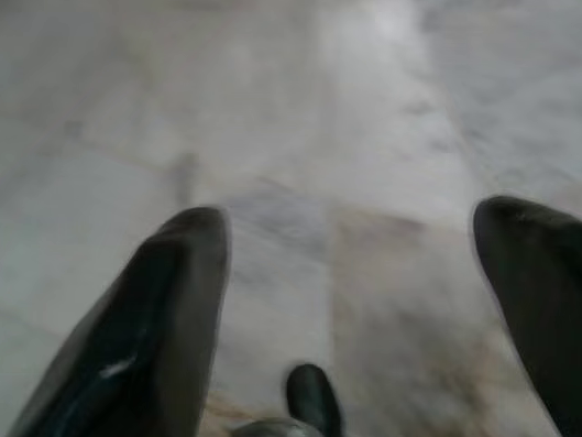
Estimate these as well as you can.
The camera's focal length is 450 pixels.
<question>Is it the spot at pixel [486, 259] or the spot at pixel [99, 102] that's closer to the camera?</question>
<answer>The spot at pixel [486, 259]</answer>
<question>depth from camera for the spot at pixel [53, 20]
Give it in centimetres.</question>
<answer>Around 89.2 cm</answer>
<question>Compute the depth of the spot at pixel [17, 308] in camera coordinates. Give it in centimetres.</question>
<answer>Around 84.4 cm</answer>
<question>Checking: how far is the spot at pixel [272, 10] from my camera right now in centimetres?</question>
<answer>Around 82.8 cm</answer>
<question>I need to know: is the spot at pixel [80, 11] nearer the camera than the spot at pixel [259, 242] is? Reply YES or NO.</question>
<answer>NO</answer>
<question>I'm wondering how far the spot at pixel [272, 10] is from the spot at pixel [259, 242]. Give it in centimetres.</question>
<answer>Around 44.7 cm</answer>
